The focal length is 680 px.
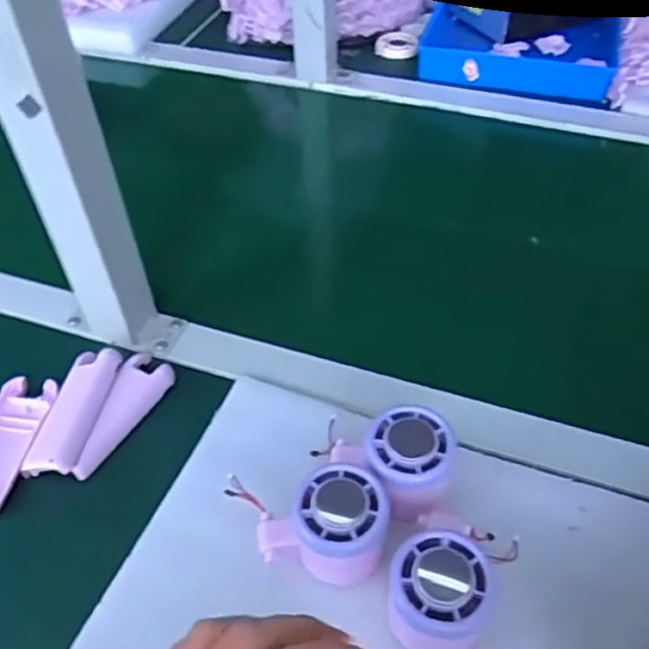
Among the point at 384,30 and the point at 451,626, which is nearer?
the point at 451,626

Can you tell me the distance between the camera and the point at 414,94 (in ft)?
2.721

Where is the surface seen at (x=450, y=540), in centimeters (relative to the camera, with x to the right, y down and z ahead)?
(7.0, 12.0, 37.6)

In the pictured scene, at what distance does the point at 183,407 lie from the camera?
0.504 meters

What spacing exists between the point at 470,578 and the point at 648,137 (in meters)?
0.579

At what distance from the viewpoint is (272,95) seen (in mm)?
918

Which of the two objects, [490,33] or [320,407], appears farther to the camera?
[490,33]

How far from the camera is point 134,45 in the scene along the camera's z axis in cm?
89.7

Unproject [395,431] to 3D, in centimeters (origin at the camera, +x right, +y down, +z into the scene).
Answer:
(4.4, 6.6, 42.0)

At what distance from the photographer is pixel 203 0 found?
3.296 feet

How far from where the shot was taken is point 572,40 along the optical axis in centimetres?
86.6

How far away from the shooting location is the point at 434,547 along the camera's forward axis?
0.372 metres

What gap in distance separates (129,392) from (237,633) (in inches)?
10.59

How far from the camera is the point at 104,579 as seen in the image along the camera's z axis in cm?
41.7

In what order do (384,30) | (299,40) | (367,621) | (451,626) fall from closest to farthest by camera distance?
(451,626)
(367,621)
(299,40)
(384,30)

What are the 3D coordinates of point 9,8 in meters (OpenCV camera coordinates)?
(-0.166, -0.167, 0.357)

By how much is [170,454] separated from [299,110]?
0.543 meters

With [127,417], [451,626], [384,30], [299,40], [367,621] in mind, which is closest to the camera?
[451,626]

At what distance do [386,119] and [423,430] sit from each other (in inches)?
26.02

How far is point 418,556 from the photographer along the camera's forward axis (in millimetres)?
367

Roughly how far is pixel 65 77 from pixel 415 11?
2.125ft

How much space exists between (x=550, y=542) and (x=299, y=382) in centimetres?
22.1

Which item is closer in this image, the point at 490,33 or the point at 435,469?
the point at 435,469
